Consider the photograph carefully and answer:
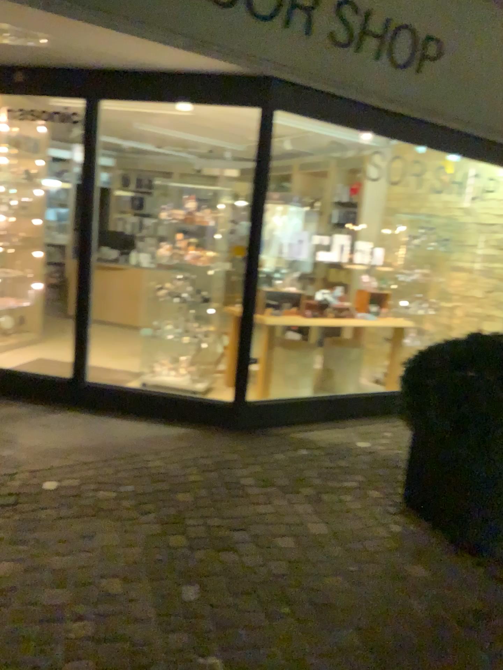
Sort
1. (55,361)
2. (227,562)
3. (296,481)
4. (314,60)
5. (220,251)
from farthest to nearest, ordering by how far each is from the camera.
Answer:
(220,251) → (55,361) → (314,60) → (296,481) → (227,562)

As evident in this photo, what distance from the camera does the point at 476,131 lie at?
177 inches

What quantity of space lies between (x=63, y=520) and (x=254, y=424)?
173cm

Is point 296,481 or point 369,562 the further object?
point 296,481

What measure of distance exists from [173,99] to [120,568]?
2.90 metres

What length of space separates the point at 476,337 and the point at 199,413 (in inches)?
80.0

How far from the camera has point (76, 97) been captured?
392 cm

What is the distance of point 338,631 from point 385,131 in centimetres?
334

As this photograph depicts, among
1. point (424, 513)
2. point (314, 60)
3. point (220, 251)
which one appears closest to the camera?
point (424, 513)

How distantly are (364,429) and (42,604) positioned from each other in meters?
2.72

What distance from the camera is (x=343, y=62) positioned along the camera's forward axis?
3742 millimetres

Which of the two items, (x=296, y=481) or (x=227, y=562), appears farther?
(x=296, y=481)

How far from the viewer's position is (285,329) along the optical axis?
4.82 meters

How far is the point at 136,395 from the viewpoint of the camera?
13.8ft

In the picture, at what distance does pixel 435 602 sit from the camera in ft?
7.44

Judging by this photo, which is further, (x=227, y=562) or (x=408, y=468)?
(x=408, y=468)

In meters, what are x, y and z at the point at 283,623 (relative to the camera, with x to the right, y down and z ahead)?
(0.12, 1.09, 2.06)

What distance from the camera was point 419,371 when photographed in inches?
112

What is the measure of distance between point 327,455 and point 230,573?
145 cm

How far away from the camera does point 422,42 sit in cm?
405

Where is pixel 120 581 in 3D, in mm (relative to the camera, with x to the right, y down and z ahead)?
(-509, 993, 2199)

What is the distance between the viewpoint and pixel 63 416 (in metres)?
3.86

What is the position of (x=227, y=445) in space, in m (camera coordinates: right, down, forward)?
(-0.15, 0.76, 3.64)
